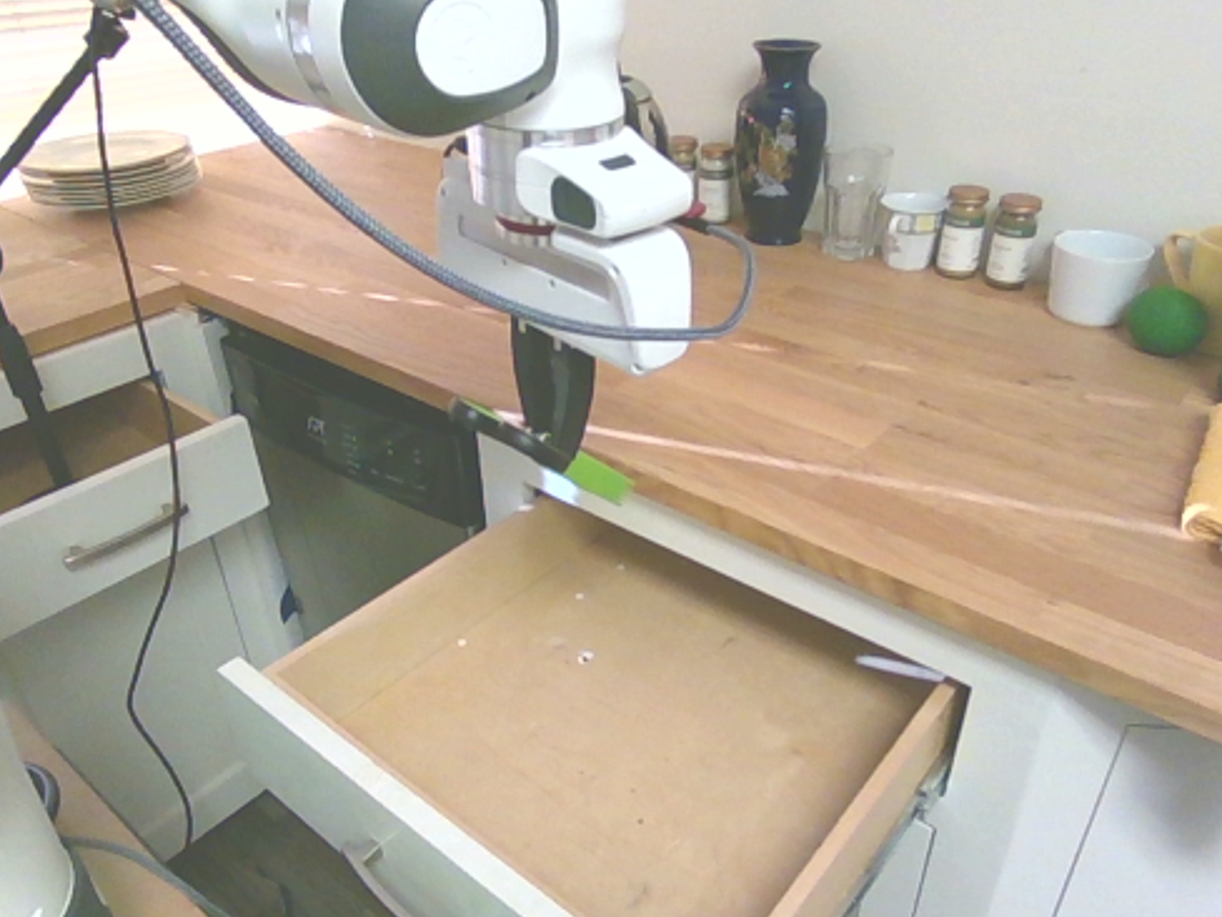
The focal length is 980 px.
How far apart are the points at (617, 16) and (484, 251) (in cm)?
16.5
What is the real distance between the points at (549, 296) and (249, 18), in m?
0.21
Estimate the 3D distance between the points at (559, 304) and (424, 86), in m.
0.17
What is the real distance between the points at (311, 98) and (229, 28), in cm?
5.3
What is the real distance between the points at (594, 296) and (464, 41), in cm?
15.7
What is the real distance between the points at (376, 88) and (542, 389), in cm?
24.3
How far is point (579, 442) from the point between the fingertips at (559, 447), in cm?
1.7
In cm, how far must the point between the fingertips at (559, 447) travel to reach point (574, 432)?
2.4
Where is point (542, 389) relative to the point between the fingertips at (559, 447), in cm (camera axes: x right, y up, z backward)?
-1.0, 3.7, 2.5
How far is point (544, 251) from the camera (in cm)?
56.7
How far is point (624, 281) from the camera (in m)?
0.51
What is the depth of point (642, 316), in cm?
51.9
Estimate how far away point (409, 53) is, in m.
0.42
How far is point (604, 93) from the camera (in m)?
0.52
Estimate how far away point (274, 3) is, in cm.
45.2
